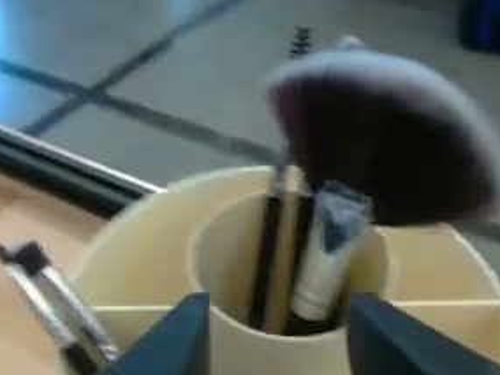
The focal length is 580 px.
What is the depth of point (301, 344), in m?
0.154
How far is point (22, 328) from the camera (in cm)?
29.3
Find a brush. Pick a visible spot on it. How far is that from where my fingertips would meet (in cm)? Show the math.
Where the fingertips would meet: pixel (290, 321), depth ≈ 10.9 cm
Brush: pixel (388, 131), depth ≈ 15.0 cm
Ahead = object depth − fingertip depth = 15.0 − 10.9 = 4.1 cm
Right of the fingertips ≈ 3.0 cm
Down from the fingertips ≈ -4.3 cm
Total distance = √(ahead² + right² + down²) = √(4.1² + 3.0² + (-4.3)²) = 6.7 cm
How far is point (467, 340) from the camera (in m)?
0.207
